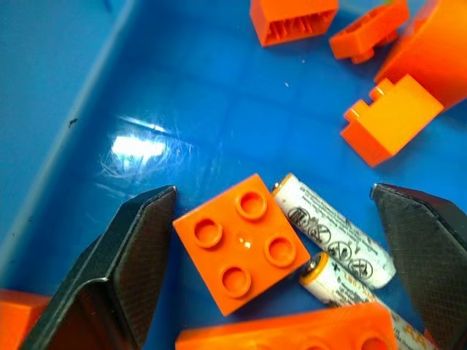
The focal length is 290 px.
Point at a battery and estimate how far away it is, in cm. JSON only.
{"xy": [307, 211], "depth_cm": 9.7}
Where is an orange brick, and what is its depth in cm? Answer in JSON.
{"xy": [242, 244], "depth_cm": 8.4}
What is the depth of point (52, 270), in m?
0.088
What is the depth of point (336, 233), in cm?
9.7
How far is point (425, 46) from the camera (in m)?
0.101
